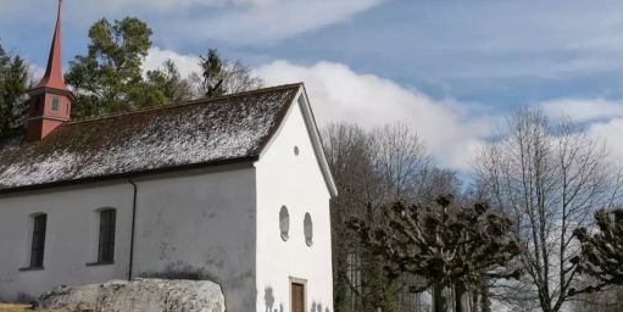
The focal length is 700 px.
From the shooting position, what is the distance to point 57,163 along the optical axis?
26.4 m

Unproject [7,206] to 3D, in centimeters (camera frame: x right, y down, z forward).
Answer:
(-1135, 189, 2578)

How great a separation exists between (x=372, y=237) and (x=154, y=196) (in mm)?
7328

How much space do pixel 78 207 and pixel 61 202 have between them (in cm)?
85

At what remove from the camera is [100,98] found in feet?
140

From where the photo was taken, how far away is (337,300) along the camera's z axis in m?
35.5

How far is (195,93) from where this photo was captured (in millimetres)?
46806

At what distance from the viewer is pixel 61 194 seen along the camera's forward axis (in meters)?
24.9

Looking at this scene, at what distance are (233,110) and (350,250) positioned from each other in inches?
661

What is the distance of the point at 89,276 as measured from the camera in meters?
23.5

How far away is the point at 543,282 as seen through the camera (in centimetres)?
3331

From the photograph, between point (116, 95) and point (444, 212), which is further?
point (116, 95)

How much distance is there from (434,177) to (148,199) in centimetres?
2431

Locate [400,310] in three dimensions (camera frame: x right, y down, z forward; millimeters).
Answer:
(5462, 9512, 43897)

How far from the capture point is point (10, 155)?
28845 millimetres

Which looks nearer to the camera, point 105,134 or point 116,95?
point 105,134

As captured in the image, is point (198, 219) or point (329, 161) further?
point (329, 161)

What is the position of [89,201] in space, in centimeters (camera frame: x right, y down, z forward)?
(-777, 160, 2425)

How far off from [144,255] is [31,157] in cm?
840

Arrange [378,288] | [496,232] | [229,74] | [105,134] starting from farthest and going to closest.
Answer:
[229,74], [378,288], [105,134], [496,232]

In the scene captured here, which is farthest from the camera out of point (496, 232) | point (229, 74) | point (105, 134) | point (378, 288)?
point (229, 74)

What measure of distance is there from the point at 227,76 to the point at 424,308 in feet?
65.8

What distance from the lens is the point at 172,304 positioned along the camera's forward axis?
1992 cm
